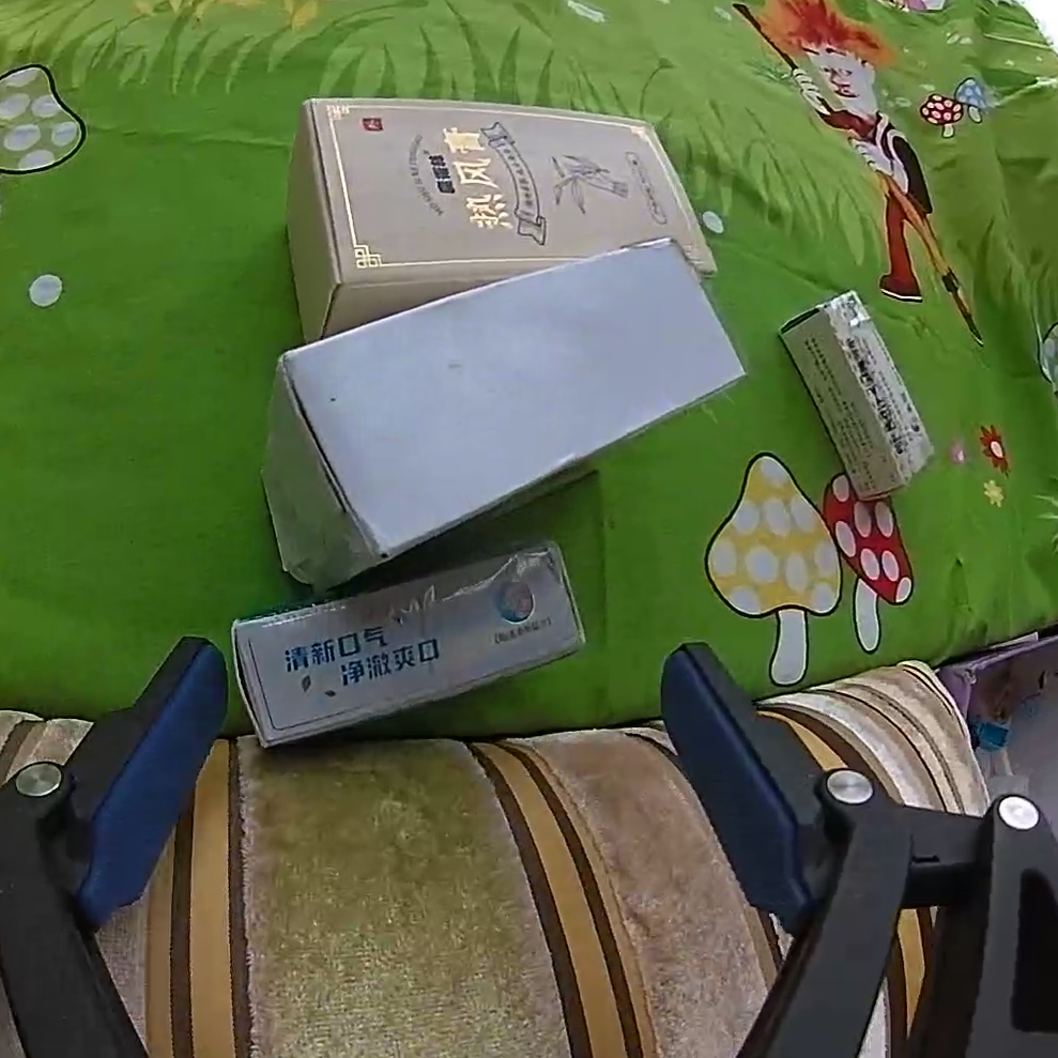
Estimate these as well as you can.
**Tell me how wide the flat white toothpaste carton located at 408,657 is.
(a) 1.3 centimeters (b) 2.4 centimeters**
b

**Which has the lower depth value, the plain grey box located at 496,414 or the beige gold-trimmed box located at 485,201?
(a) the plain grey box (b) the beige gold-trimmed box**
a

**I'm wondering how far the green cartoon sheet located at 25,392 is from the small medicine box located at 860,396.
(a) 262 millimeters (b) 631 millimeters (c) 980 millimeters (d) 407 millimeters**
a

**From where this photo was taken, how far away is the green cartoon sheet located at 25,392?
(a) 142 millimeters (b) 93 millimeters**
a

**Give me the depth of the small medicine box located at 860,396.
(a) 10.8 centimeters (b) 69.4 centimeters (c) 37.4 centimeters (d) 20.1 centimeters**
d

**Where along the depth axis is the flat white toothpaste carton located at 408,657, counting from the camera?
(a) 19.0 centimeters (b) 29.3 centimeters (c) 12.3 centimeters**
c

